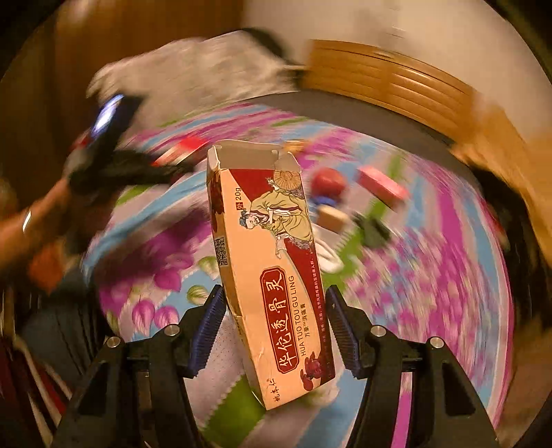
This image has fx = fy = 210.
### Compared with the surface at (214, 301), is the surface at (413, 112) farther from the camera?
Yep.

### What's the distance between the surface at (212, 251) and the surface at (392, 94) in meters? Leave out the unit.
1.729

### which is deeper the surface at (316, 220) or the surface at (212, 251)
surface at (316, 220)

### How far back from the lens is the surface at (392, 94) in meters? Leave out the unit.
1.188

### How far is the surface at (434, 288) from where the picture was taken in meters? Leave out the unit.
0.293

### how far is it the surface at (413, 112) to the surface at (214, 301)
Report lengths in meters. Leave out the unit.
1.797

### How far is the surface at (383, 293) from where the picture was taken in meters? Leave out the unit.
0.294

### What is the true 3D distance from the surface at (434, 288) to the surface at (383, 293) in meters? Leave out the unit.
0.116

